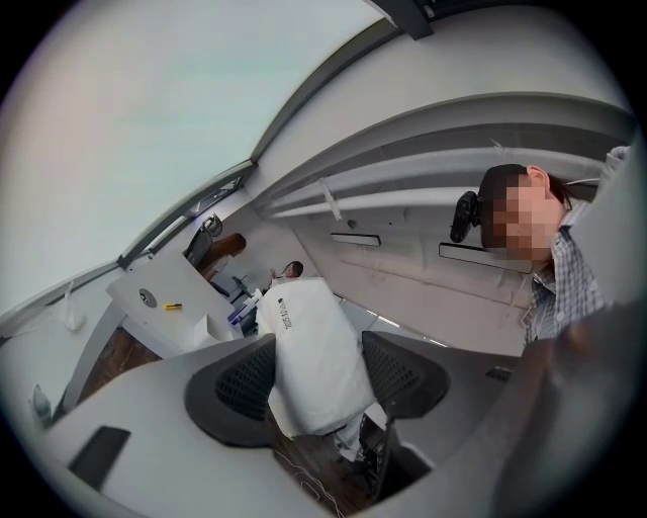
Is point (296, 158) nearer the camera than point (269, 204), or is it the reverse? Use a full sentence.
Measured from the camera, the closer of point (296, 158) and point (269, 204) is point (296, 158).
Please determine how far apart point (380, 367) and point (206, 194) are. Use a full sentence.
The Euclidean distance from point (380, 367) to point (206, 194) measures 1703 mm.
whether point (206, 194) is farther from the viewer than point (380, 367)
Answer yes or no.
Yes
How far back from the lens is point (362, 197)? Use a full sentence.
In camera coordinates, point (362, 197) has a depth of 1141 mm.
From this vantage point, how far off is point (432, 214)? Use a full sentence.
Point (432, 214) has a depth from the camera of 1923 mm.
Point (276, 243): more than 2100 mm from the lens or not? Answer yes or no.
Yes
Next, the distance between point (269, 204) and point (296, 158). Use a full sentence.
The segment joining point (269, 204) and point (296, 158) has a length of 1633 mm.
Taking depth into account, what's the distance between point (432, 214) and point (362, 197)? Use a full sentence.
Taking depth into account, point (432, 214) and point (362, 197) are 1553 mm apart.
